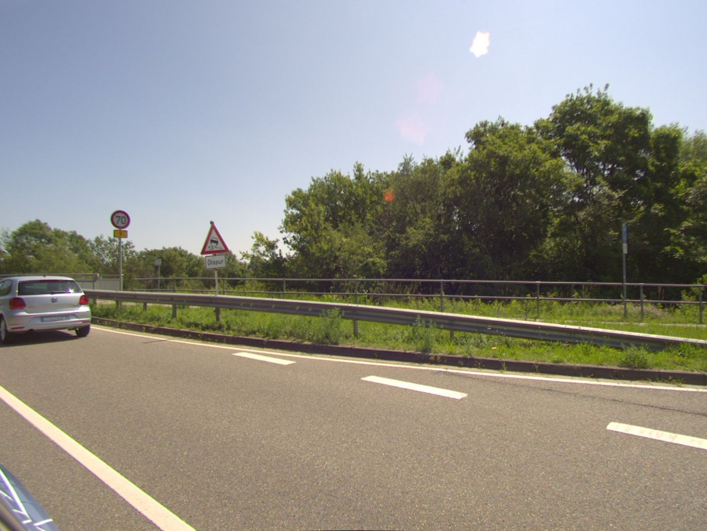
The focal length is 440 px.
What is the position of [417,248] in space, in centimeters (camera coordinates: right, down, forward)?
(317, -83, 2177)

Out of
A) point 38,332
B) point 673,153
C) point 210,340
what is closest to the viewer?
point 38,332

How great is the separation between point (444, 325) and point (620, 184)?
20.4 metres

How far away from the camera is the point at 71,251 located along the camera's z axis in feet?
197

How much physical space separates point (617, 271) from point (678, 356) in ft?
58.2

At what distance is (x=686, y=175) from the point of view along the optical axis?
23726mm

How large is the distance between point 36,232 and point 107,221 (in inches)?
2227

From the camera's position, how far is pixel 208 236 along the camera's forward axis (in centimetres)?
1068

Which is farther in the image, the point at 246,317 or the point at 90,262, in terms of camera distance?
the point at 90,262

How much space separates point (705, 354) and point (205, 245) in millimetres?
9818

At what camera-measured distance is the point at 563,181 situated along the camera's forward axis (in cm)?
2213

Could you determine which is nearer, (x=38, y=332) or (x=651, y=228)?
(x=38, y=332)

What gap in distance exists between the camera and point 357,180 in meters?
33.2

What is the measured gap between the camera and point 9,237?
192 ft

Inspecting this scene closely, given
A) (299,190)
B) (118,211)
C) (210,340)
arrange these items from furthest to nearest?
(299,190)
(118,211)
(210,340)

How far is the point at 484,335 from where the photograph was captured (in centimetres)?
808

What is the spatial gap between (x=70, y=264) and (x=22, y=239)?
26.1 ft

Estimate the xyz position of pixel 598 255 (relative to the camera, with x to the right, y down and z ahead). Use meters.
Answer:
(12.00, -0.48, 21.54)

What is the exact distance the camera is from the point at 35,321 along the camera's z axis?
853cm

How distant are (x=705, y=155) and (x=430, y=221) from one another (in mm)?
18083

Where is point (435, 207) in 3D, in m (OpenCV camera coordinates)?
(5.49, -3.78, 29.57)

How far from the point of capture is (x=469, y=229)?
24352mm

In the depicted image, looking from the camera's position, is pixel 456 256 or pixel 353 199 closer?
pixel 456 256
